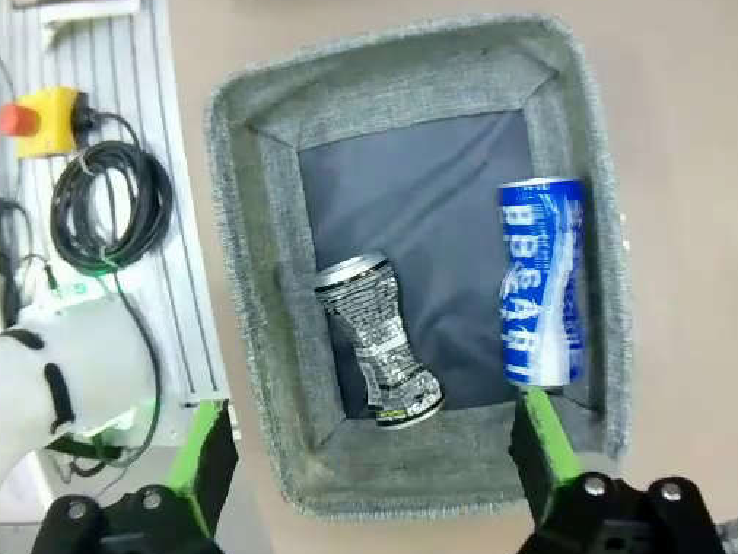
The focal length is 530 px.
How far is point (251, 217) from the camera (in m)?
0.323
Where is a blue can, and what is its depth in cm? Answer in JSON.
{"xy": [540, 279], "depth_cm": 29.7}
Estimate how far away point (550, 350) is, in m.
0.301
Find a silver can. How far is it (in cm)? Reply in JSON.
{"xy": [381, 341], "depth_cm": 32.9}
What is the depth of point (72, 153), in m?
0.542
